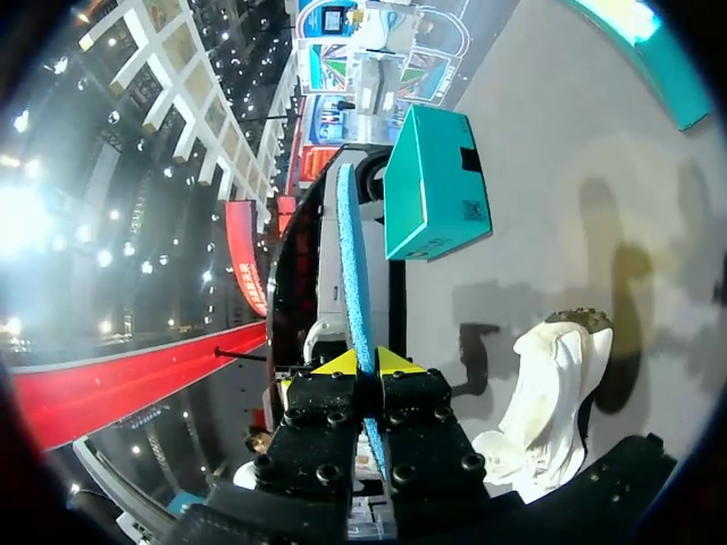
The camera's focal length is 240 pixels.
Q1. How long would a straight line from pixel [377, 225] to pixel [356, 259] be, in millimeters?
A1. Roughly 2751 millimeters in a straight line.

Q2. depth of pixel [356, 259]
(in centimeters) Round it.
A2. Depth: 10 centimeters.

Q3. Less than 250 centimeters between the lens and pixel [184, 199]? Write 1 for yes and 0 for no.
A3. 0

